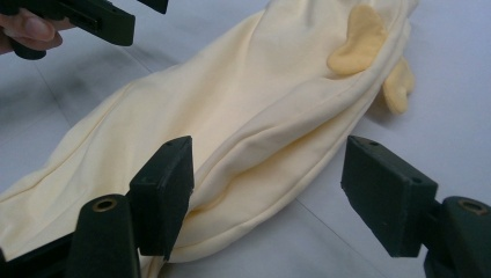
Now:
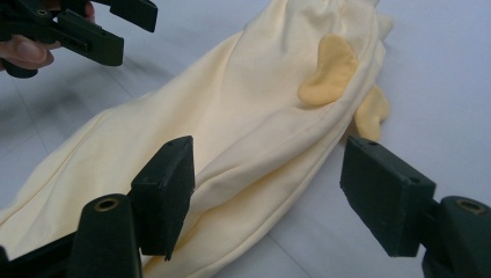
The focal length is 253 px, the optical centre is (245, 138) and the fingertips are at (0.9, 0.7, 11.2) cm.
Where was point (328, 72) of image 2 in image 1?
[357, 42]
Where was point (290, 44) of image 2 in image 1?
[316, 18]
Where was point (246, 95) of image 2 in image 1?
[271, 69]
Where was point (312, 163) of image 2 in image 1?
[342, 129]
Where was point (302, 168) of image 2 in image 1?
[333, 133]
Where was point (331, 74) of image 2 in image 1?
[361, 44]
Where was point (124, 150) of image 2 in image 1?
[151, 119]
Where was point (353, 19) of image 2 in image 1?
out of view
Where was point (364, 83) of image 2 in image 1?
[393, 54]
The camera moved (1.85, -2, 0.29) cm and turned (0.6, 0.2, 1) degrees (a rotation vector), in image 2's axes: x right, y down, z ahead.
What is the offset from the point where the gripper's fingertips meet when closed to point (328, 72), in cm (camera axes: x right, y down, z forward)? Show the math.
In image 1: (357, 42)
Lens distortion: small
Without the rotation = (357, 42) rotated by (-0.6, -0.2, -1) degrees = (354, 43)
Disparity in y = 43 − 72 = -29 px
Pixels from centre = 43 − 138 = -95 px
Depth = (focal length × move down − pixels from centre × move ahead) ÷ disparity = (253 × (-2) − (-95) × 0.29) ÷ (-29) = (-506 − (-27.55)) ÷ (-29) = -478.45 ÷ (-29) = 16.5 cm
Right of the camera = (x − centre x) × depth ÷ focal length = (328 − 245) × 16.5 ÷ 253 = 5.4 cm
Down from the camera = (y − centre y) × depth ÷ focal length = (72 − 138) × 16.5 ÷ 253 = -4.3 cm
Offset = (right, down, depth) − fingertips = (5.4, -4.3, 16.5) − (0.9, 0.7, 11.2) = (4.5, -5.0, 5.3) cm
Would closing now pinch that exact spot? no
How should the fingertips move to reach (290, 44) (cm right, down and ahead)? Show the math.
In image 1: (316, 18)
Lens distortion: small
Without the rotation = (316, 18) rotated by (-0.6, -0.2, -1) degrees = (313, 20)
Disparity in y = 20 − 44 = -24 px
Pixels from centre = 20 − 138 = -118 px
Depth = (focal length × move down − pixels from centre × move ahead) ÷ disparity = (253 × (-2) − (-118) × 0.29) ÷ (-24) = (-506 − (-34.22)) ÷ (-24) = -471.78 ÷ (-24) = 19.7 cm
Right of the camera = (x − centre x) × depth ÷ focal length = (290 − 245) × 19.7 ÷ 253 = 3.5 cm
Down from the camera = (y − centre y) × depth ÷ focal length = (44 − 138) × 19.7 ÷ 253 = -7.3 cm
Offset = (right, down, depth) − fingertips = (3.5, -7.3, 19.7) − (0.9, 0.7, 11.2) = (2.6, -8.0, 8.5) cm
Would closing now pinch that exact spot? no
